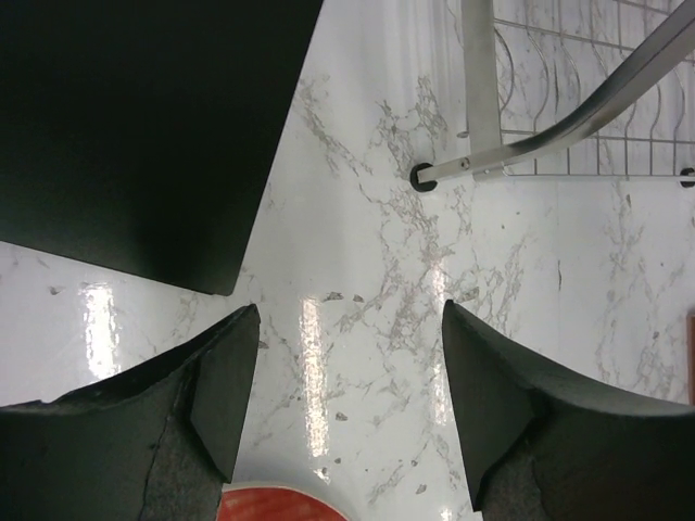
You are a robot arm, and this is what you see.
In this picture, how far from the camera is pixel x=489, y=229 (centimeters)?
I'd say 37.7 cm.
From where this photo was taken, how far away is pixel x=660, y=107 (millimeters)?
Around 480 mm.
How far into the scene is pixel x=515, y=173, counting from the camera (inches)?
That's 15.2 in.
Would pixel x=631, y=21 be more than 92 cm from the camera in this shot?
No.
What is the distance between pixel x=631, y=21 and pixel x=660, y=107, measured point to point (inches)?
Roughly 4.0 in.
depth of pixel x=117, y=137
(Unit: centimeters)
The camera is 24.9 cm from pixel x=117, y=137.
